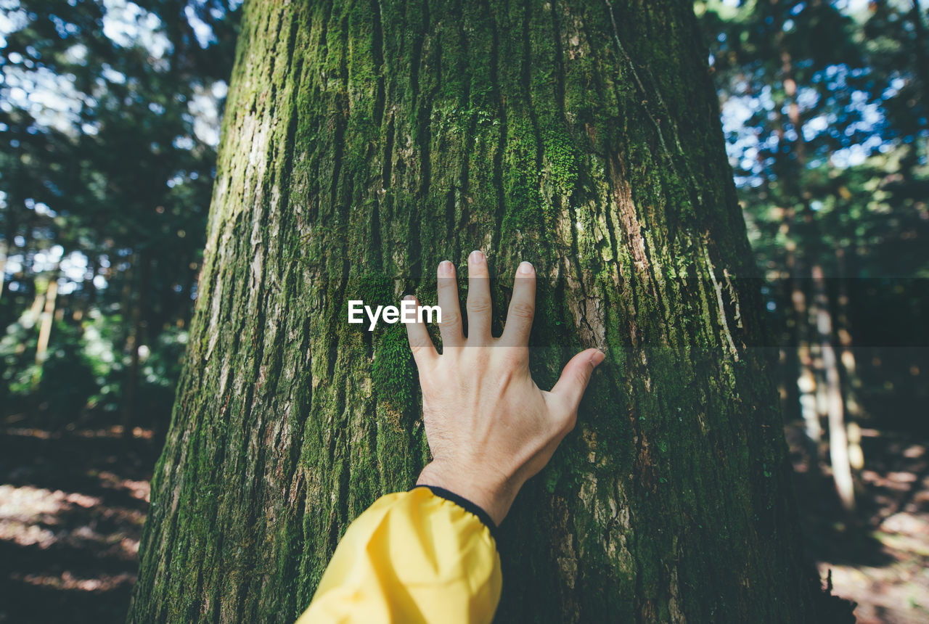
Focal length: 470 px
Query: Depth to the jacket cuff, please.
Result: 34.8 centimetres.
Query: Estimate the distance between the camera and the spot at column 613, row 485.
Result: 38.1 centimetres.
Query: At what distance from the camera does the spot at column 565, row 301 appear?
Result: 41.0 centimetres.
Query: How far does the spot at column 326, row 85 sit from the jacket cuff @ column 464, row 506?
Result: 40.5 centimetres.
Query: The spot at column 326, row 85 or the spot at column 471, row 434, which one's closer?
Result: The spot at column 471, row 434.
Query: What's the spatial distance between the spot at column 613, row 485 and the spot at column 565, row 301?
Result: 15.8 centimetres.
